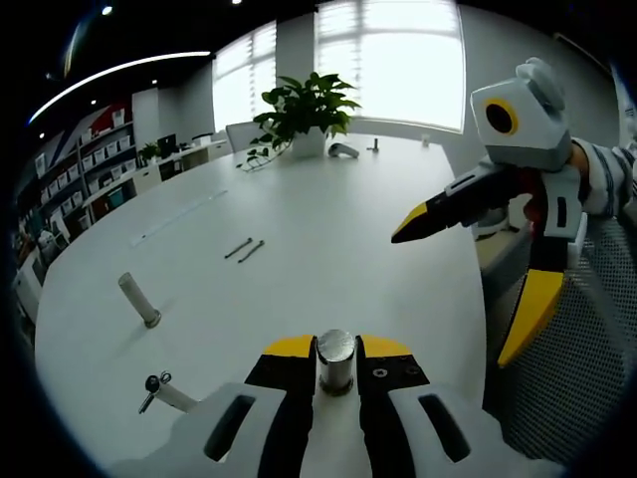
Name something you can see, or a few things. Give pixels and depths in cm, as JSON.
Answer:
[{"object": "metal pin", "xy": [334, 359], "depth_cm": 9.2}]

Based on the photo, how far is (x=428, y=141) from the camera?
1306 millimetres

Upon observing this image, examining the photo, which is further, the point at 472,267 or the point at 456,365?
the point at 472,267

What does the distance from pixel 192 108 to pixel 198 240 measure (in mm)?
5138

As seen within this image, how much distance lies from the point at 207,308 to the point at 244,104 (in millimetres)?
3709

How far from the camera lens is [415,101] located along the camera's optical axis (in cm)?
171.7

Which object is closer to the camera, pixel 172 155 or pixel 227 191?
pixel 227 191

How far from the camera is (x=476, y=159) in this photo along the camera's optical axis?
1691mm

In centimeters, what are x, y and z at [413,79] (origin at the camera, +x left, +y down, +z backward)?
(-85.0, -172.4, -158.2)

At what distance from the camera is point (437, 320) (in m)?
0.177

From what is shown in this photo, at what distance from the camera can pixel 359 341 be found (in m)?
0.102

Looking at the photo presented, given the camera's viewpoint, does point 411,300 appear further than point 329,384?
Yes

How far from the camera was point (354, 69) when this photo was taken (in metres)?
1.767

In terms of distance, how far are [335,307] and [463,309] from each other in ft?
0.445

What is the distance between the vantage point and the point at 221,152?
103.75 inches

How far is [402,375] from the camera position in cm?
6.6

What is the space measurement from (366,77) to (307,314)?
2516 millimetres

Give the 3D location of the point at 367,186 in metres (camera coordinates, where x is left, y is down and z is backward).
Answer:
(-0.084, -0.135, -0.480)
